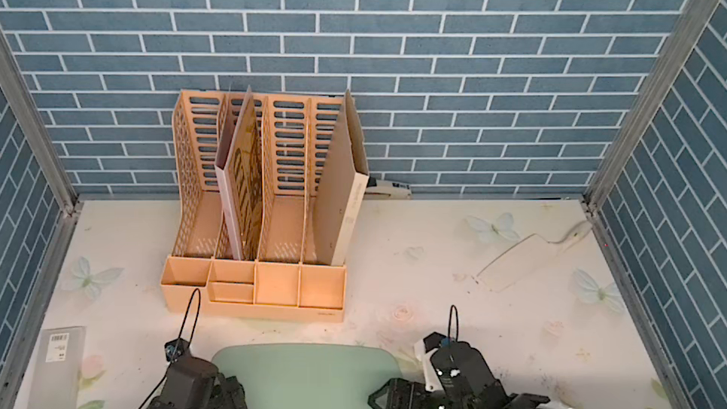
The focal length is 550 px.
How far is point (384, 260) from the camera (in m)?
1.13
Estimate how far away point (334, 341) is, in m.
1.01
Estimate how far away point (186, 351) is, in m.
0.82
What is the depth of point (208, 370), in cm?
72.3
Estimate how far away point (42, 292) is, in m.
1.12
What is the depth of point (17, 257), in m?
1.07
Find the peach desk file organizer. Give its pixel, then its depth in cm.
(263, 209), 106.1 cm
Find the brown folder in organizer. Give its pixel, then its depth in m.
(241, 205), 0.956 m
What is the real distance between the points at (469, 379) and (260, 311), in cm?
42.8
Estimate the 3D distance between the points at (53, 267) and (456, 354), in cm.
85.0
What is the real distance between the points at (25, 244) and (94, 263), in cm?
13.7
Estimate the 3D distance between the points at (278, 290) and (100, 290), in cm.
34.8
